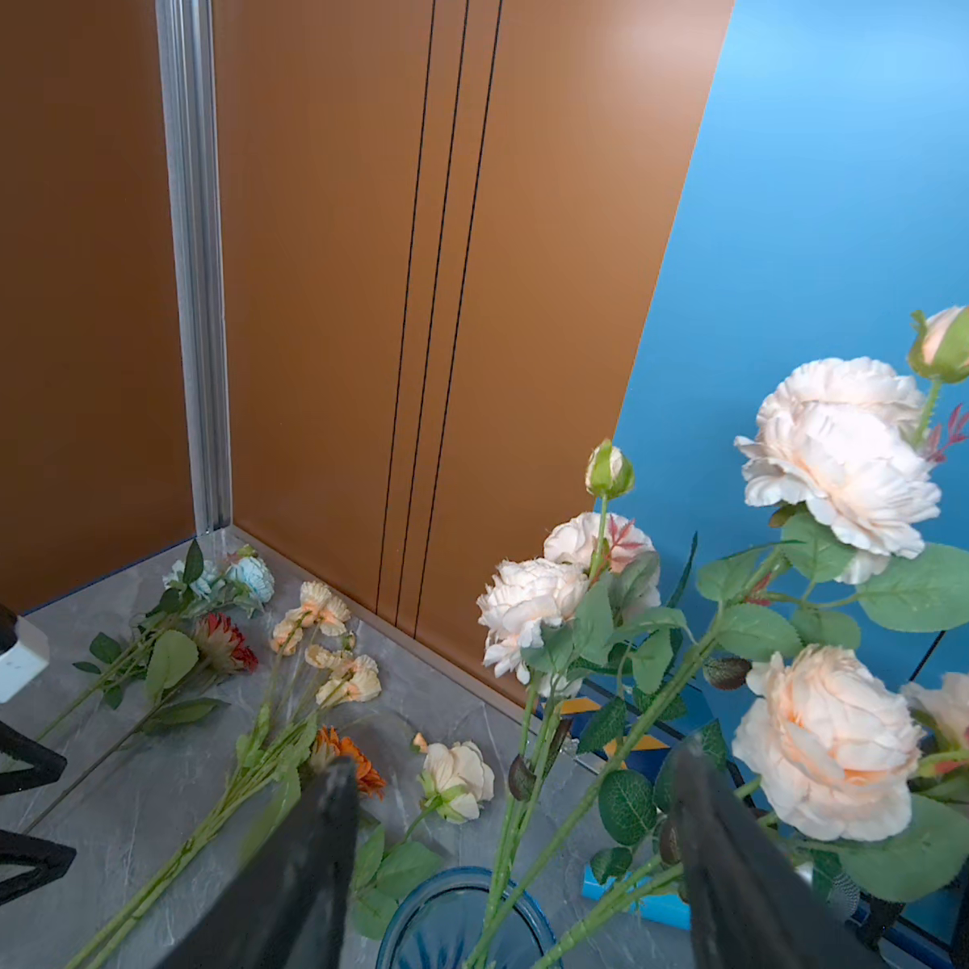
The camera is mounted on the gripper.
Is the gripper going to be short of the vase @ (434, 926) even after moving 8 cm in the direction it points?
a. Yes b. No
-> a.
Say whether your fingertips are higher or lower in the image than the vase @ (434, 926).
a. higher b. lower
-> a.
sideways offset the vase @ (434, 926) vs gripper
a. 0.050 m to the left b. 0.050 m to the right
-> a.
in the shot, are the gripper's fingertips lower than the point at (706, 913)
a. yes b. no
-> b.
